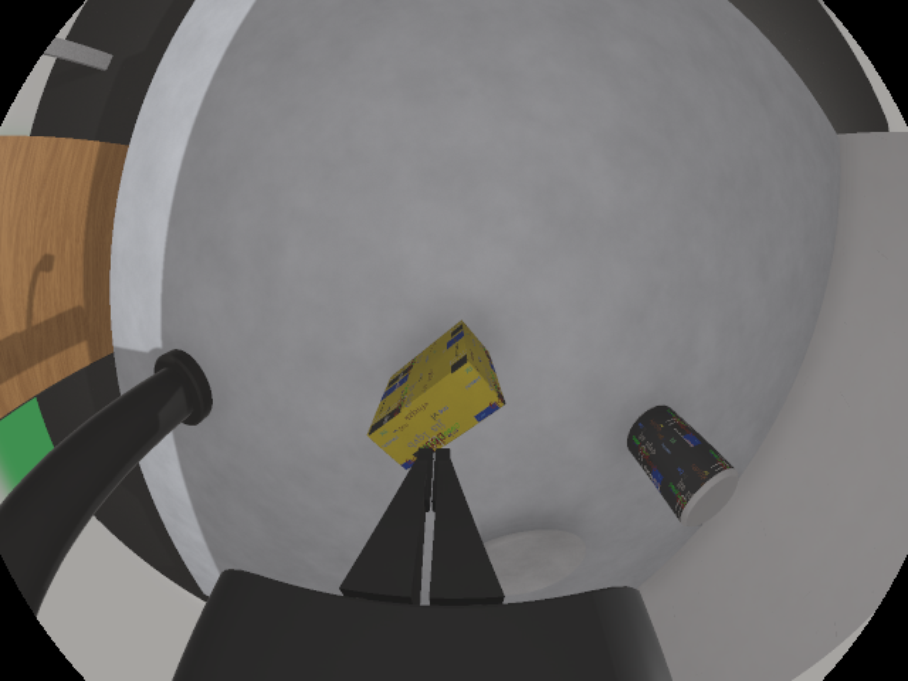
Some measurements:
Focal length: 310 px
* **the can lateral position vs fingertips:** 0.202m right.
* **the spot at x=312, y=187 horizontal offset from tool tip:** 0.103m left.
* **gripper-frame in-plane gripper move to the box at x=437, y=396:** 0.002m right, 0.028m up.
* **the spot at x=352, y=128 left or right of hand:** Left.
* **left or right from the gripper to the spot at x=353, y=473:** Left.
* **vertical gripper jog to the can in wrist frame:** 0.052m down.
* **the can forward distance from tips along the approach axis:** 0.016m.
